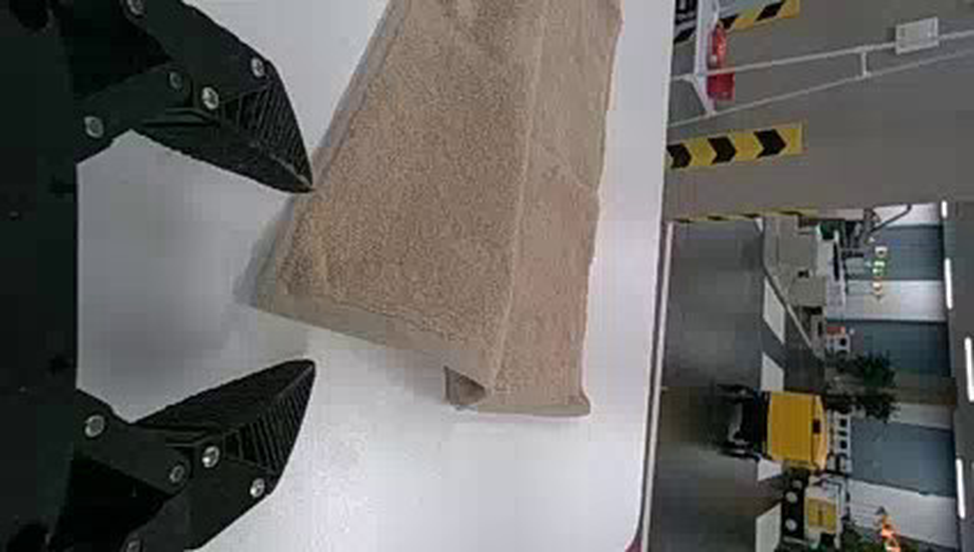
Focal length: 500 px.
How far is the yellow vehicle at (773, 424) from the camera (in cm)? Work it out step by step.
Physical size ~ 54.5 cm
Edges: (769, 458), (777, 392)
Size in the image = sqrt((777 - 769)**2 + (458 - 392)**2) = 66 px
Depth = focal length * physical size / size in the image = 500 * 54.5 / 66 = 412.9 cm
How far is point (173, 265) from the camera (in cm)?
19.0
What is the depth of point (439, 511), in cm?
29.0
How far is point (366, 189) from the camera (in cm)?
24.6
